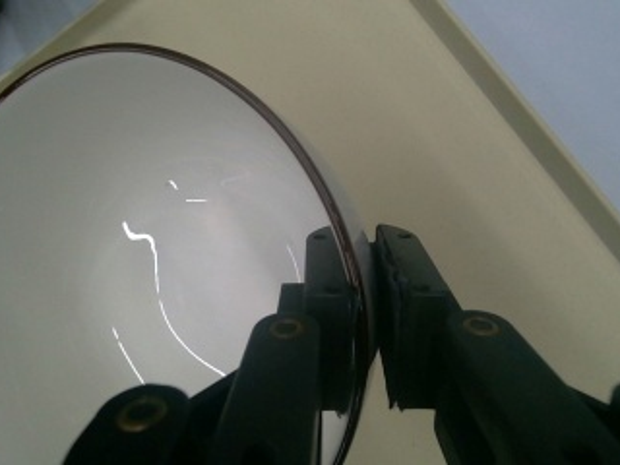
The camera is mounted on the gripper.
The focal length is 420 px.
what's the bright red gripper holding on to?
the gripper is black, not red, and it's at the bowl's rim.
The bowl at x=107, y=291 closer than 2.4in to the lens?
no
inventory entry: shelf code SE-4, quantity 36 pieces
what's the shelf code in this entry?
it's SE-4.
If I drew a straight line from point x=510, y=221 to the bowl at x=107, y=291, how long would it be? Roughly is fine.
7in
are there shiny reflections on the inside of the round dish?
yes, there are bright streaks of light reflecting off its inner surface.
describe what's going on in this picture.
a dark gripper has its two fingers on either side of the rim of a pale, glossy bowl. the bowl sits on a beige tray with a raised edge, and a bluish-grey surface shows beyond it.
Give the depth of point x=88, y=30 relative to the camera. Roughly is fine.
10in
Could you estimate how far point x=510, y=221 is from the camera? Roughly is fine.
8in
